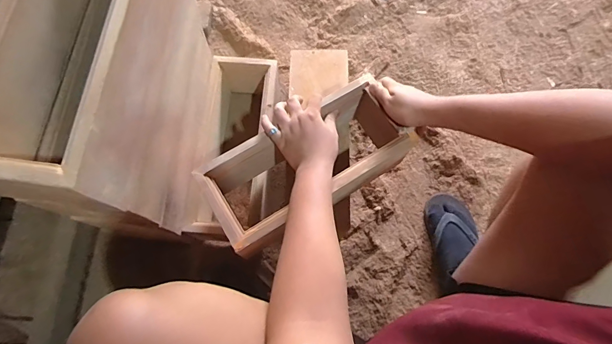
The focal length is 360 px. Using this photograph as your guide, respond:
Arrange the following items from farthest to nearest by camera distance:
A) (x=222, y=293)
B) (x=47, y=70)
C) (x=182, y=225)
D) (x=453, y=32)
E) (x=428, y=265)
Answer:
(x=453, y=32), (x=428, y=265), (x=182, y=225), (x=47, y=70), (x=222, y=293)

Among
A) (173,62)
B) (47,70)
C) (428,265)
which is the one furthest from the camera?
(428,265)

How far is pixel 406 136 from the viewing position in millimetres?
602

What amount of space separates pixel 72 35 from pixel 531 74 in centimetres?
101.6

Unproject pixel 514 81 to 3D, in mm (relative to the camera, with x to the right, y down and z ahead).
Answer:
(540, -236, 946)

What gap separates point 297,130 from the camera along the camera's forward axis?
576 millimetres

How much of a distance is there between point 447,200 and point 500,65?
42.1 centimetres

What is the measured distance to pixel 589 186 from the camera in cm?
40.5

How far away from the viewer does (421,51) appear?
3.213ft

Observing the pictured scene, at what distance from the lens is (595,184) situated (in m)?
0.40

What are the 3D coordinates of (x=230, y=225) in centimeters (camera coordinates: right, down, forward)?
(-11.4, 8.1, 54.5)

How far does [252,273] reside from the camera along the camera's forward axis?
85.9 centimetres

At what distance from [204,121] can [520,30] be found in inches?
34.67

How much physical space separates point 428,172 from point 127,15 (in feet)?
2.30

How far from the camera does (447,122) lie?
522 mm

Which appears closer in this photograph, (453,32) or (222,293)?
(222,293)

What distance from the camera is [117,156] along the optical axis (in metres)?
0.41

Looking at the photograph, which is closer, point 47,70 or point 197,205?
point 47,70

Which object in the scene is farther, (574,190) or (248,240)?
(248,240)

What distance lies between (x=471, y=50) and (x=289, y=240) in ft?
2.66

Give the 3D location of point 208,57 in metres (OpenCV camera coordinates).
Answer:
(-0.206, -0.241, 0.754)

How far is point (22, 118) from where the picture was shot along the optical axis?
43.6 cm

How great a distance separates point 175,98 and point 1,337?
59.6cm
